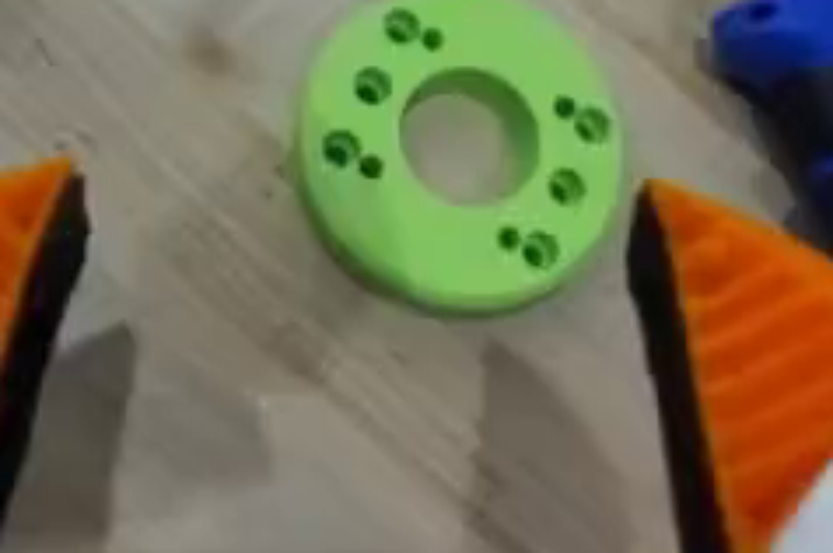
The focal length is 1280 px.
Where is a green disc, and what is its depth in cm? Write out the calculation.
Pixel: (470, 257)
Opposite edges: (295, 150), (621, 150)
Size in the image = 621 − 295 = 326 px
Physical size ≈ 8.7 cm
Depth = focal length × physical size / size in the image = 1280 × 8.7 / 326 = 34.2 cm
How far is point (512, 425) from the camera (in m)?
0.334
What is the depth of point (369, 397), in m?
0.329
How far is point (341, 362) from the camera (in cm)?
33.0
